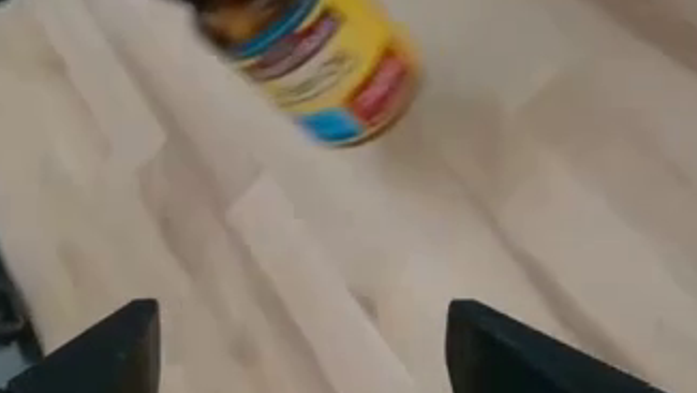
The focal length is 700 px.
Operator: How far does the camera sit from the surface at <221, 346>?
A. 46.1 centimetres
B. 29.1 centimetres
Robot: A.
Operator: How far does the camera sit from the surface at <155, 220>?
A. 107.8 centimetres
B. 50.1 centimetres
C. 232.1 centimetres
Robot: B.
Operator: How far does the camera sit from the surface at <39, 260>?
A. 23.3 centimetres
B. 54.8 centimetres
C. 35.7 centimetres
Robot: B.
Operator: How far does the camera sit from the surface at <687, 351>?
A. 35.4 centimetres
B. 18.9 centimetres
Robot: A.
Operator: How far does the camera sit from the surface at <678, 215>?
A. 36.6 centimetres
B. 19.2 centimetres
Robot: A.
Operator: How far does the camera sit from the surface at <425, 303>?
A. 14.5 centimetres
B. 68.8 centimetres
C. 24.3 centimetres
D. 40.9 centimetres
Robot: D.
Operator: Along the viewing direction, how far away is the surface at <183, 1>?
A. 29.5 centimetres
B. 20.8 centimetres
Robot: A.
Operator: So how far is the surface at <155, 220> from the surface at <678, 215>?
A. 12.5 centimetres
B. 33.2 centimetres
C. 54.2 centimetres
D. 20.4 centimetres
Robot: B.
